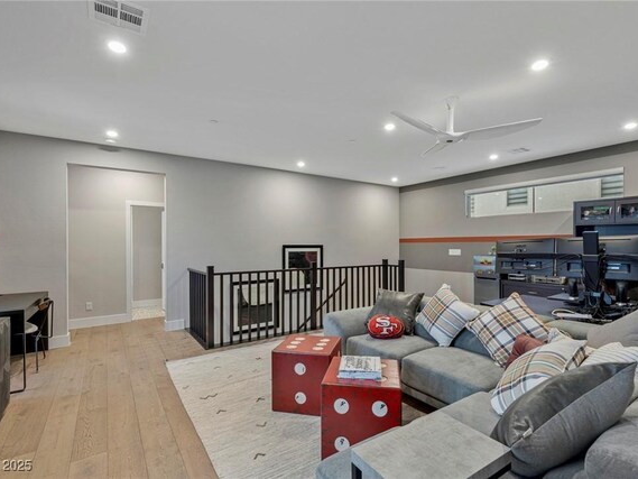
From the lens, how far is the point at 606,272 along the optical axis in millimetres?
2328

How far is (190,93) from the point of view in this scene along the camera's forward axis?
3.12 meters

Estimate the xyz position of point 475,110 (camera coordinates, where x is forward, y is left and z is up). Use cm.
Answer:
(344, -169, 139)

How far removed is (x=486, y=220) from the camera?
638cm

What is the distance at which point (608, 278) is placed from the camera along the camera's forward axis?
2.35 m

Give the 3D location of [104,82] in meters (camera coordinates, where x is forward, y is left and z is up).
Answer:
(2.90, 1.88, 1.38)

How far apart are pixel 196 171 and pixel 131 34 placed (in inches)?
132

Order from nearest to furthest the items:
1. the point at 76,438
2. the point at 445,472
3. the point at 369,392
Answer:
the point at 445,472
the point at 369,392
the point at 76,438

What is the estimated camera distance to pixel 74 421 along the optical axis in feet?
8.43

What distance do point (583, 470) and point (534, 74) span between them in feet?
9.46

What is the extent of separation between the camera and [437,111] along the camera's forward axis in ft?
11.3

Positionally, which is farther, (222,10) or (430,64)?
(430,64)

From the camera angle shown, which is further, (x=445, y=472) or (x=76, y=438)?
(x=76, y=438)

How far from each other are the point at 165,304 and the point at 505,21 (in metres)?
5.32

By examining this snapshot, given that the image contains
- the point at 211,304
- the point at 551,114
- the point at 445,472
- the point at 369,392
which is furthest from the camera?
the point at 211,304

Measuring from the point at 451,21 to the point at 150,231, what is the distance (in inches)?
260

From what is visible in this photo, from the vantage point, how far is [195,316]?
5038mm

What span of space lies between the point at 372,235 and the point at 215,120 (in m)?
4.82

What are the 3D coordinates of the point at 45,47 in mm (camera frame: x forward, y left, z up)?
(2400, 1973, 1386)

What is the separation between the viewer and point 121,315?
574cm

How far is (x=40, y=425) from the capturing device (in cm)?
251

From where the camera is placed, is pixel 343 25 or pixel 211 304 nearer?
pixel 343 25

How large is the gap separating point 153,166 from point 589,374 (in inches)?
219
